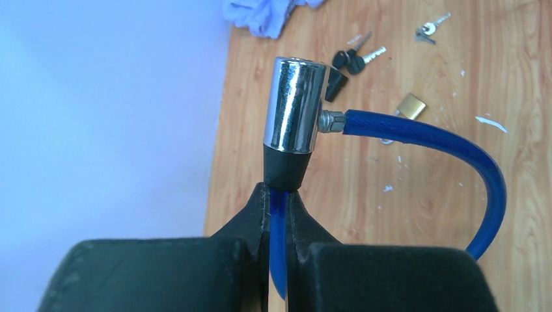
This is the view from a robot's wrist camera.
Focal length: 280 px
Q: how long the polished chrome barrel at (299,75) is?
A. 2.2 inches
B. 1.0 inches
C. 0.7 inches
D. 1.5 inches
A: D. 1.5 inches
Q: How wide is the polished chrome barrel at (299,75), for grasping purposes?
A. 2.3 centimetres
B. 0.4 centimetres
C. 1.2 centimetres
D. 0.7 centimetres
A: A. 2.3 centimetres
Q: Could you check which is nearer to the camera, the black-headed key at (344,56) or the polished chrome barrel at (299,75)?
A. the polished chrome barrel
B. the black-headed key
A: A. the polished chrome barrel
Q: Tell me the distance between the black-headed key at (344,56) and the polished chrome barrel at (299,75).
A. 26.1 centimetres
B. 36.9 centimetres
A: B. 36.9 centimetres
